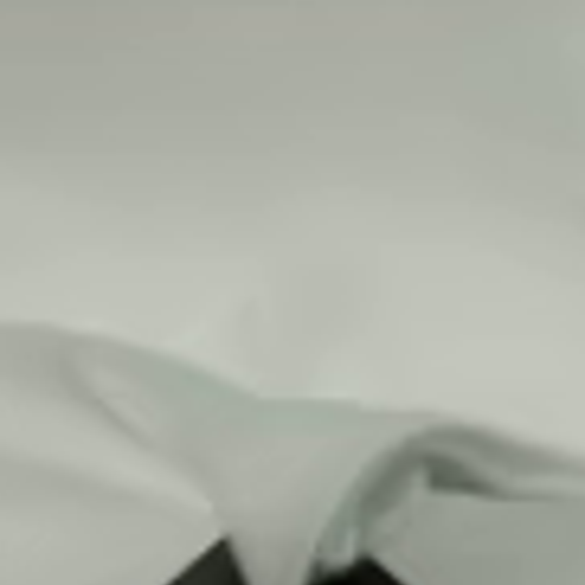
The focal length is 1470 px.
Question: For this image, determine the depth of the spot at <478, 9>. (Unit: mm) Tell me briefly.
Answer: The camera is separated from the spot at <478, 9> by 268 mm.

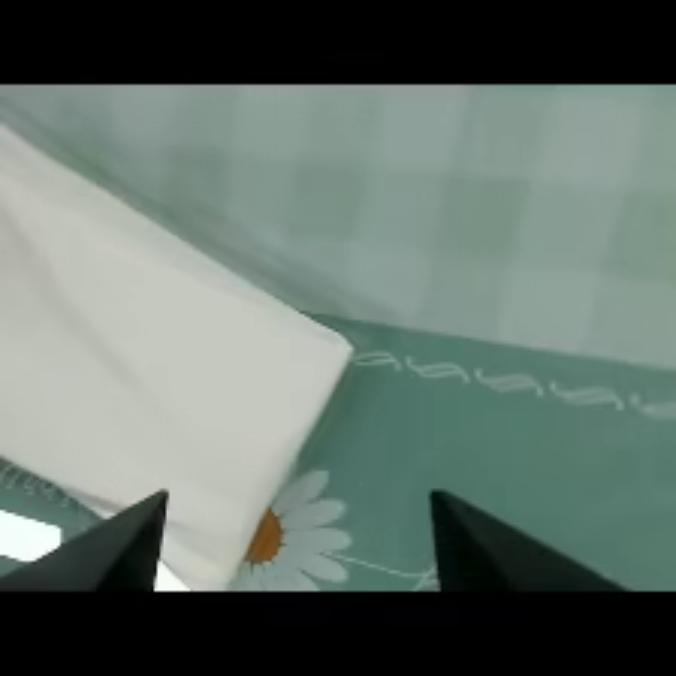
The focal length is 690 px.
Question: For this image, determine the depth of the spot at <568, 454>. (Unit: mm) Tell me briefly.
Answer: The camera is separated from the spot at <568, 454> by 345 mm.

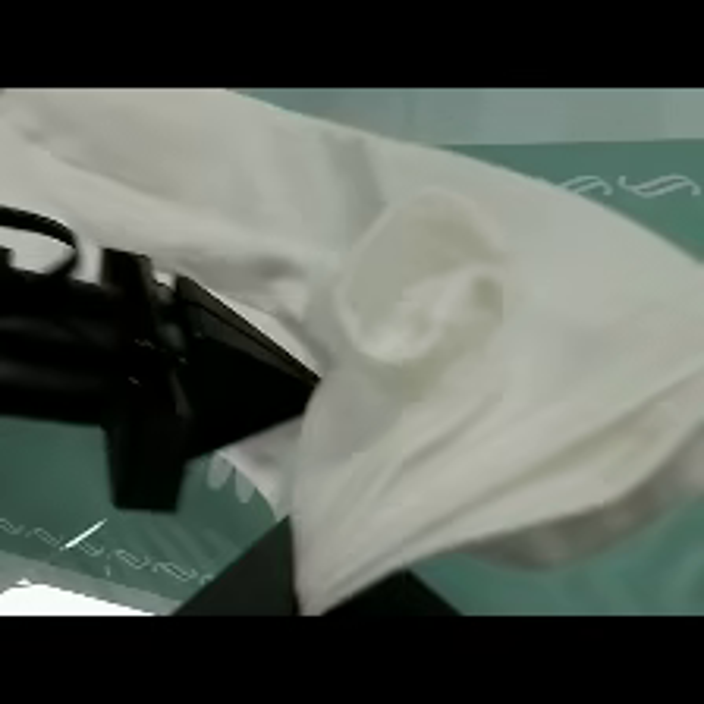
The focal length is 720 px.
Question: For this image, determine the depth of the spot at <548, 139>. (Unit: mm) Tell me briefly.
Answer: The camera is separated from the spot at <548, 139> by 348 mm.

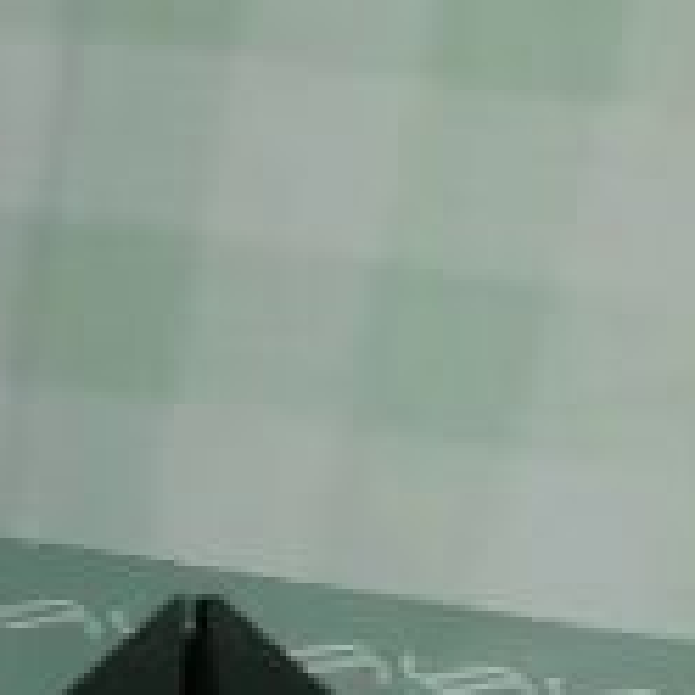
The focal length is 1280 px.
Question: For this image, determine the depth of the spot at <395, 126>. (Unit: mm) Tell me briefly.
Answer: The camera is separated from the spot at <395, 126> by 312 mm.

